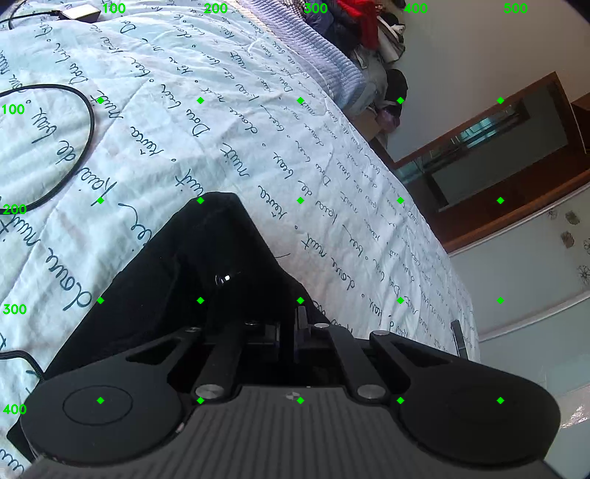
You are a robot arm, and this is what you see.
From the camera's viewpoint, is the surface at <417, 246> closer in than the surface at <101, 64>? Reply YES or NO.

NO

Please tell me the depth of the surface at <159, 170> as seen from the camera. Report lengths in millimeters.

207 mm

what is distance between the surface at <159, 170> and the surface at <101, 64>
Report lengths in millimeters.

159 mm

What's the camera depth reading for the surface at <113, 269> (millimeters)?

157 mm

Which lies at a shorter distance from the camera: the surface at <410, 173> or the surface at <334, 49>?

the surface at <334, 49>

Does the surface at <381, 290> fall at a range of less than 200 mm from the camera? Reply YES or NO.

NO

